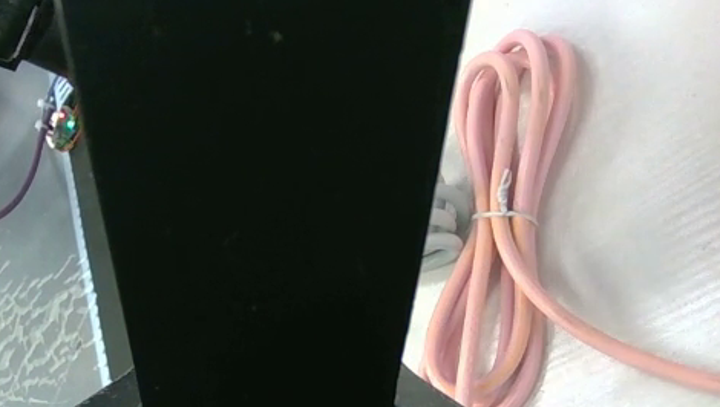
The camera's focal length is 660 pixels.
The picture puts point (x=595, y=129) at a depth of 12 in.
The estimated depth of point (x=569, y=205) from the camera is 11 in.
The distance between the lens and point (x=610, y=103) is 12 in.
